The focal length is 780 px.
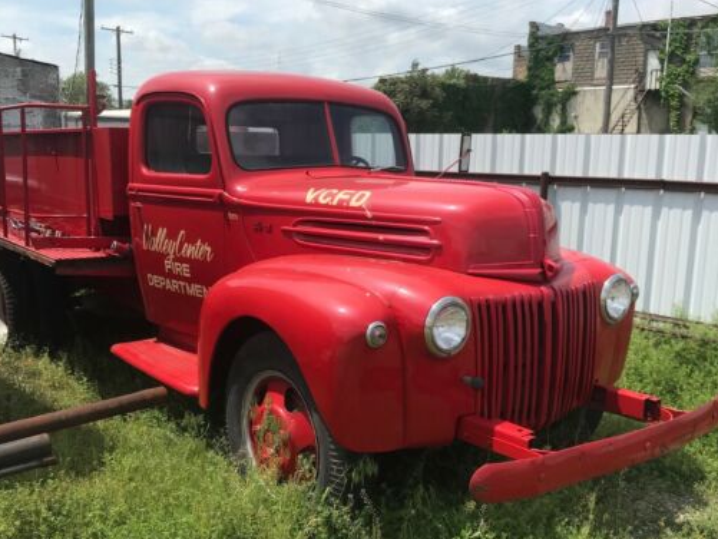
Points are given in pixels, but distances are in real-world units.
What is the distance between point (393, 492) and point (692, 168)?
4812mm

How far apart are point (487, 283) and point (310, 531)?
1251mm

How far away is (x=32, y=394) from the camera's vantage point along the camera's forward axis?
16.5 feet

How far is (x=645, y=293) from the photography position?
6.78m

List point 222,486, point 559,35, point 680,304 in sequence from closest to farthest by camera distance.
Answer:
1. point 222,486
2. point 680,304
3. point 559,35

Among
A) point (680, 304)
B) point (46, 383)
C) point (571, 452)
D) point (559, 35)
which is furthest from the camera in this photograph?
point (559, 35)

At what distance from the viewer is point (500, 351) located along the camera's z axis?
3.19 meters

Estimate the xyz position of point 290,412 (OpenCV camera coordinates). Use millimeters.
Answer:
(-307, 639, 3486)

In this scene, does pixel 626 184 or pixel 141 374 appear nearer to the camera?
pixel 141 374

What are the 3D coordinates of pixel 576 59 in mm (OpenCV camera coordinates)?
(10174, -9791, 36493)

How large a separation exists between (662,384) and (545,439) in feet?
5.16

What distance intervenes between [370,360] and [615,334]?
1482mm

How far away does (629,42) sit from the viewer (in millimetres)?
34066

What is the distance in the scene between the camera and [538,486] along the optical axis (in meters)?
2.78

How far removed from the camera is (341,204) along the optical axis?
374 cm

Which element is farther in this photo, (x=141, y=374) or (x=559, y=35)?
(x=559, y=35)

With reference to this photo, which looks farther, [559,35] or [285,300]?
[559,35]

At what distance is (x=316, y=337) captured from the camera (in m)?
3.03

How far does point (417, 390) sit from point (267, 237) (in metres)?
1.40

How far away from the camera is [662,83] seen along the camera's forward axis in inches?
1263

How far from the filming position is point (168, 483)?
358 cm

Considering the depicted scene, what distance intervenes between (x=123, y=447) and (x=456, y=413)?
6.40 ft

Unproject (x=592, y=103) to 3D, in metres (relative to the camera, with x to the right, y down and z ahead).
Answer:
(10.61, -7.51, 35.40)
